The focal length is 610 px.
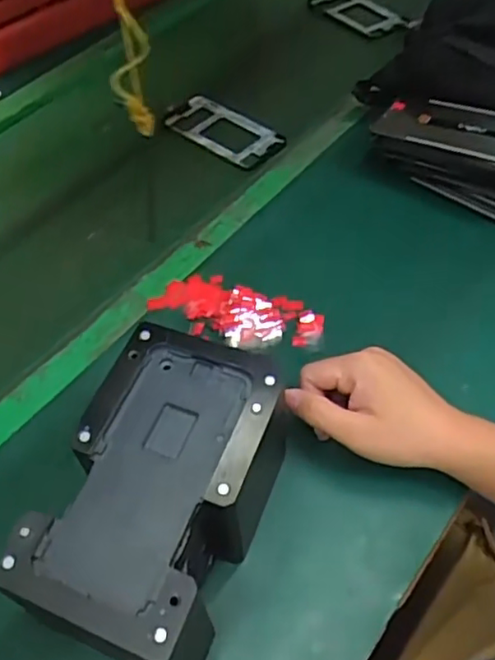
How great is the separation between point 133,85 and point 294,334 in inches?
10.31

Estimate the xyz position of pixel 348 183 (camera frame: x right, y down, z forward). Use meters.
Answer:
(0.109, -0.160, 0.669)

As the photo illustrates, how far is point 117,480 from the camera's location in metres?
0.361

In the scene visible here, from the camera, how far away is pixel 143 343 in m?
0.415

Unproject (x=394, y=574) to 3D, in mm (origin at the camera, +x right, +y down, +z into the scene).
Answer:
(99, 165, 423)

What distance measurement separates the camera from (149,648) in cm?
30.3

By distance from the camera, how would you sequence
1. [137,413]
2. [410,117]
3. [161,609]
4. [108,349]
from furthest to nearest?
[410,117] > [108,349] > [137,413] > [161,609]

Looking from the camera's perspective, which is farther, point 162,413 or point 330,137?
point 330,137

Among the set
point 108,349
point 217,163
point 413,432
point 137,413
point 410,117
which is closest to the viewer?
point 137,413

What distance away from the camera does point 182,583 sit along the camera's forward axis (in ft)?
1.052

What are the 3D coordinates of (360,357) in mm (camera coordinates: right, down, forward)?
(82, 20, 450)

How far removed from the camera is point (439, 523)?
43.9cm

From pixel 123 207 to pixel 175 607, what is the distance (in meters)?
0.508

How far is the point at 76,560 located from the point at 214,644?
123 mm

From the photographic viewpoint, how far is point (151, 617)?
31.1 centimetres

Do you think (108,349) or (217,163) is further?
(217,163)

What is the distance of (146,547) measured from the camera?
0.337 m

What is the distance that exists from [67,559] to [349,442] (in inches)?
8.02

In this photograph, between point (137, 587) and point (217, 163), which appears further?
point (217, 163)

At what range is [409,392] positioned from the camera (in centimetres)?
44.1

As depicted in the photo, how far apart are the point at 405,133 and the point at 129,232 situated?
30.8cm

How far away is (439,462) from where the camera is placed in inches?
16.95

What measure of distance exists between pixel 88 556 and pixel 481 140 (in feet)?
1.676
